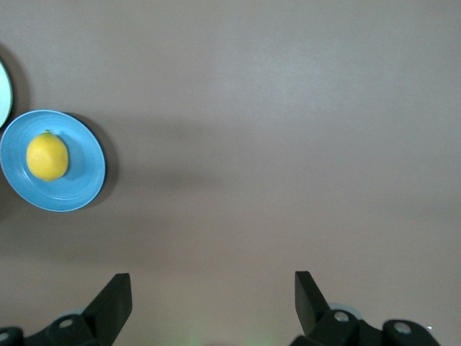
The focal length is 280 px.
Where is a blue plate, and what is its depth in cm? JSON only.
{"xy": [69, 192], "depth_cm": 55.2}
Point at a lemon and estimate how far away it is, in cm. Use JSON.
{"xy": [47, 158], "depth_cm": 48.4}
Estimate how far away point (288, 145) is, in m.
0.537
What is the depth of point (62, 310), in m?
0.637
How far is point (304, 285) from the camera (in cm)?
13.1
